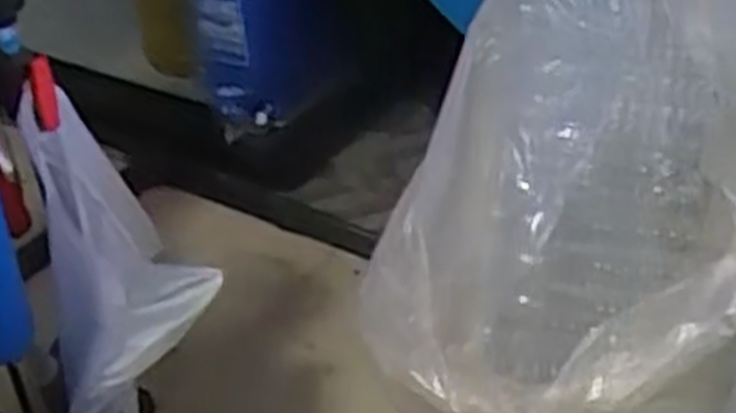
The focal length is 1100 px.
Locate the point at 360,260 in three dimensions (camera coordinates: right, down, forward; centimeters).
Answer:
(-1.5, 11.1, 226.0)

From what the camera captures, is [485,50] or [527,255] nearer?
[527,255]

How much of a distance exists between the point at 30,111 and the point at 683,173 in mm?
781

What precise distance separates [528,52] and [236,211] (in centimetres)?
140.4

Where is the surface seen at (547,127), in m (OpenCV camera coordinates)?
(0.175, -0.077, 1.070)

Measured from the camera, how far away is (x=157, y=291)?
144.3 cm

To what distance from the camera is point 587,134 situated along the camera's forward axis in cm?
109.7

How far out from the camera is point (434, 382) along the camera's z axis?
79.4cm

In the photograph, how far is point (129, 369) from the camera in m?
1.410

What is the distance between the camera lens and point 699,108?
3.694ft

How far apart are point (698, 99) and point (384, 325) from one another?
1.488ft

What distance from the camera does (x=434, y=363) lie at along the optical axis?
2.709 ft

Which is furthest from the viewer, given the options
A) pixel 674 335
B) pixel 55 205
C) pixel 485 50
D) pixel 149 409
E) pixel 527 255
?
pixel 149 409

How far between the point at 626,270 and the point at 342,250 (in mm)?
1303

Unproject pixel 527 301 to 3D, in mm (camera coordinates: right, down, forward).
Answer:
(150, 89, 1036)

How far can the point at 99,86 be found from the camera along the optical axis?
281.2 cm

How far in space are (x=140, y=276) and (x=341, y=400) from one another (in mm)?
619

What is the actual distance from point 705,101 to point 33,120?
0.800 meters

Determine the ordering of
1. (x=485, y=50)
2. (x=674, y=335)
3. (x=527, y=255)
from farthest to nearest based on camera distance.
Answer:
1. (x=485, y=50)
2. (x=527, y=255)
3. (x=674, y=335)

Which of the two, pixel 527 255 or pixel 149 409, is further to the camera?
pixel 149 409

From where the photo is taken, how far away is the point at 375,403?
193.6cm

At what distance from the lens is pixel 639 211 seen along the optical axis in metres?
1.155

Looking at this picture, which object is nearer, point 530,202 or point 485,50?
point 530,202
